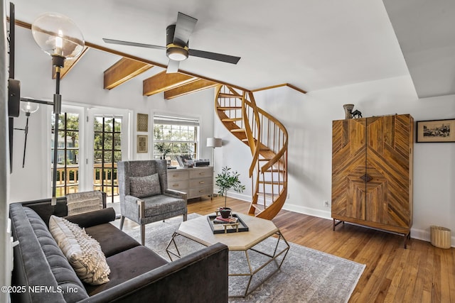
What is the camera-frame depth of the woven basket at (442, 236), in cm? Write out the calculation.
Edge pixels: (440, 226), (440, 248)
True size across the line of sight ~ 28.9 cm
Size in pixels = 248 - 226 = 22 px
Focal length ~ 230 px
Distance = focal length * true size / size in pixels = 230 * 28.9 / 22 = 302.1 cm
